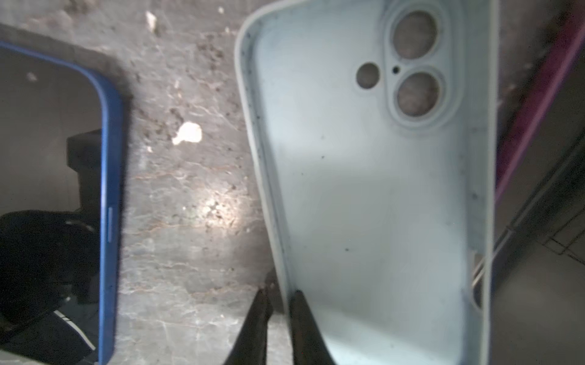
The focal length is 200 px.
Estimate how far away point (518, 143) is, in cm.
6.9
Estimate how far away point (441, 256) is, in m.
0.080
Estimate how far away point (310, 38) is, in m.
0.069
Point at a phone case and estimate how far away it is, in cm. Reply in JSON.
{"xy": [379, 189], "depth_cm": 7.8}
